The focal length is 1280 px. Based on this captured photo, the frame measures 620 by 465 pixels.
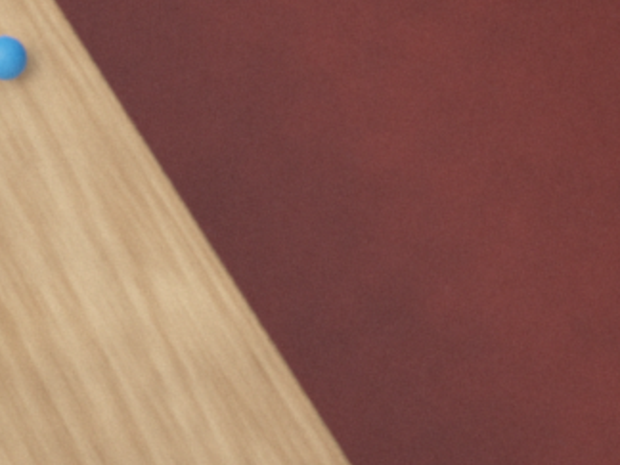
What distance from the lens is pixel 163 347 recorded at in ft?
2.200

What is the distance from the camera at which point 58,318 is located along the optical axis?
0.672 metres

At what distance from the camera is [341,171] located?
1430mm

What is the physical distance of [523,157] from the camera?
1.455 metres
